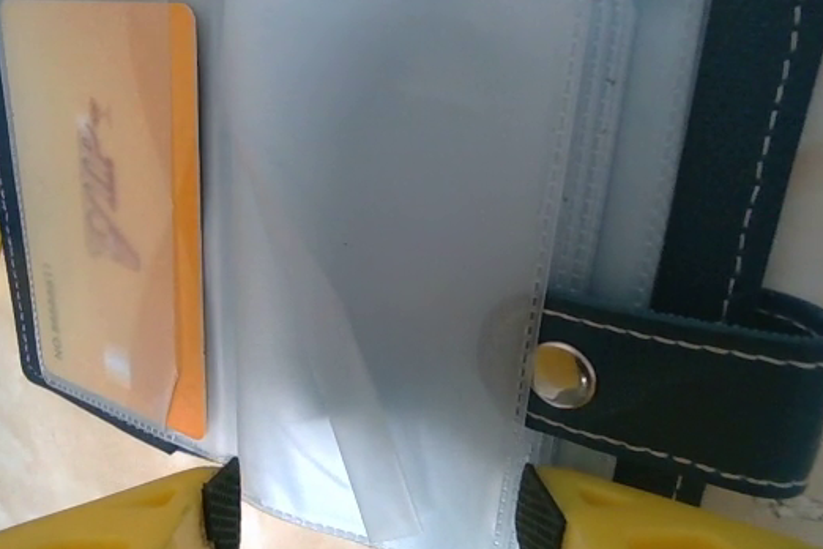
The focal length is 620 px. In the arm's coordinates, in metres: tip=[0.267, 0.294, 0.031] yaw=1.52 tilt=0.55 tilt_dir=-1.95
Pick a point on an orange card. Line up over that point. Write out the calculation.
Orange card: at (106, 193)
Spot straight below the gripper: (411, 460)
Gap right in the picture ≈ -0.069 m
Gap up in the picture ≈ 0.040 m
Picture right, in the arm's axes = (cos(yaw), sin(yaw)) = (cos(1.52), sin(1.52)) = (0.051, 0.999)
Picture up, in the arm's axes = (-sin(yaw), cos(yaw)) = (-0.999, 0.051)
Move = gap right × picture right + gap up × picture up = -0.069 × (0.051, 0.999) + 0.040 × (-0.999, 0.051) = (-0.043, -0.067) m
Target = tip + move = (0.267, 0.294) + (-0.043, -0.067) = (0.224, 0.227) m
Length of the move = √((-0.043)² + (-0.067)²) = 0.080 m
Lined up before moving (within 0.02 m)? 0.080 ≥ 0.02, so no
